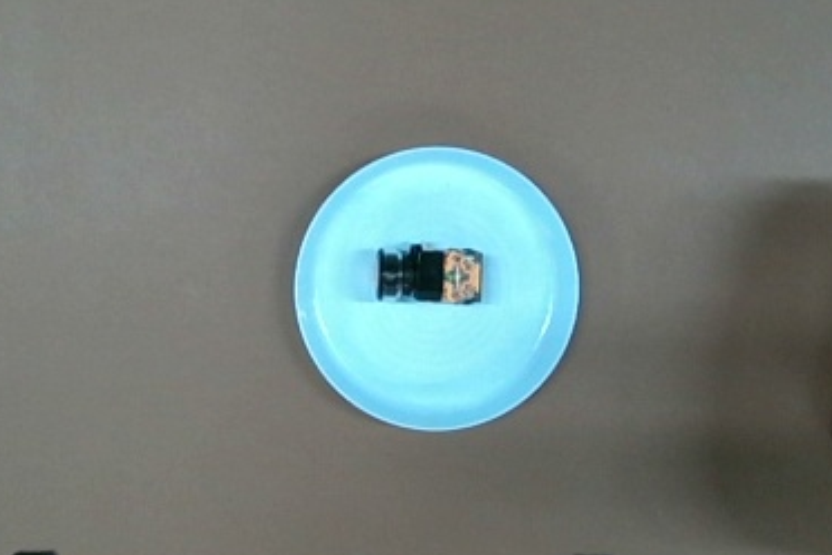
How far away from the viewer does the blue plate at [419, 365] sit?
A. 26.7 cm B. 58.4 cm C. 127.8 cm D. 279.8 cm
B

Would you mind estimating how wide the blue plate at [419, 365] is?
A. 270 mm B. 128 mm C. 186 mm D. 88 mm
C

